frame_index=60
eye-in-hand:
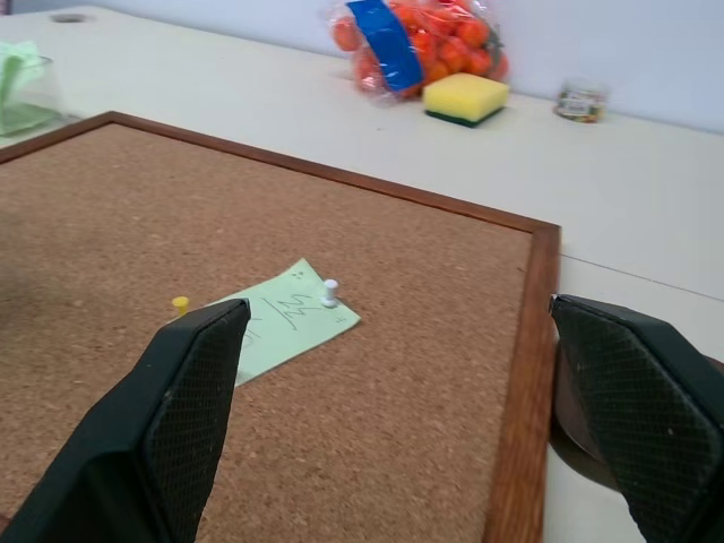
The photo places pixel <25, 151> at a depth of thirty-two centimetres.
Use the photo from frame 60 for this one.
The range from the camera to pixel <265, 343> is twenty centimetres.
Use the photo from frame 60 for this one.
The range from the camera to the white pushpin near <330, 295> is twenty-two centimetres.
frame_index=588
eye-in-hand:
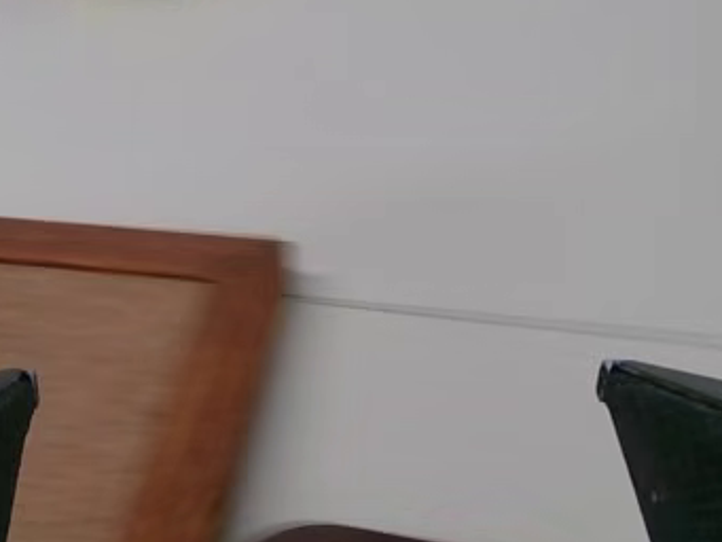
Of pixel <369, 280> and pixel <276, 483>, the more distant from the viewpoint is pixel <369, 280>.
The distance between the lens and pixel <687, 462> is nine centimetres.
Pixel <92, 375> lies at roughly nineteen centimetres from the camera.
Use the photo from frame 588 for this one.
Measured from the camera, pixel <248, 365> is twenty centimetres away.
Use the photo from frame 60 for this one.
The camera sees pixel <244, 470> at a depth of fifteen centimetres.
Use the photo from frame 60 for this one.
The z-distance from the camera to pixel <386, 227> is twenty-nine centimetres.
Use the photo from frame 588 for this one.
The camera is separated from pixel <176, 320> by twenty-one centimetres.
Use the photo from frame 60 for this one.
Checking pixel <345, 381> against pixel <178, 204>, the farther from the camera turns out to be pixel <178, 204>.
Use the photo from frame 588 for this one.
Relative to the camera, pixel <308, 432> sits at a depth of twenty centimetres.
